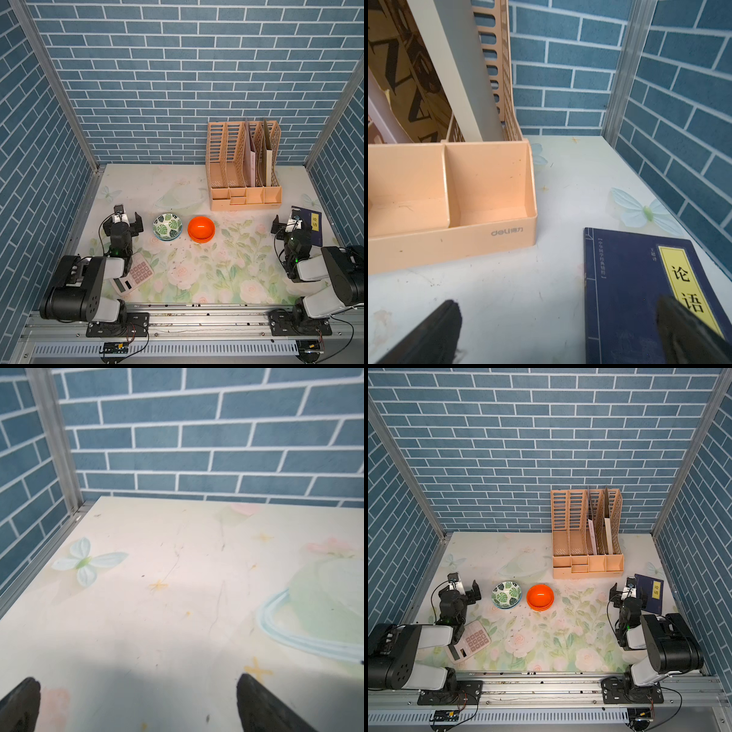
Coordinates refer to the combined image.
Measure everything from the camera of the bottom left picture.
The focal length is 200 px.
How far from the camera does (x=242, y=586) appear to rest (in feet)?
0.915

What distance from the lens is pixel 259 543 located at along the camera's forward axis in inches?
13.83

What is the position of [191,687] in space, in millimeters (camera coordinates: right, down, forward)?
(7, 114, 182)

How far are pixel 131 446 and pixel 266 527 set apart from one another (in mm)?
278

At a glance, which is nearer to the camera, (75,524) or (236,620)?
(236,620)

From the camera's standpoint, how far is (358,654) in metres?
0.229

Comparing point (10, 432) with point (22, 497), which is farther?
point (22, 497)

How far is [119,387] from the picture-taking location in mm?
339

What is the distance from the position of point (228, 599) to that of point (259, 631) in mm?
45

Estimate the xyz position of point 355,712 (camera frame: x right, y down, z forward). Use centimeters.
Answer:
(13.5, 12.1, 19.0)

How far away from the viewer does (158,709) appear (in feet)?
0.540

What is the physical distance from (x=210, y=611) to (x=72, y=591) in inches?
6.93

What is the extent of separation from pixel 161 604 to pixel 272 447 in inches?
12.71

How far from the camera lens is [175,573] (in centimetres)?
28.3

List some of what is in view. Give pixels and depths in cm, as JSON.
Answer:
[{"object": "table", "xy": [167, 588], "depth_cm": 26.4}]

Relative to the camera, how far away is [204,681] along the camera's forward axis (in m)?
0.188

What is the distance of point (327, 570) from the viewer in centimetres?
31.6

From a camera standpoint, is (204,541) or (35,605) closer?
(35,605)
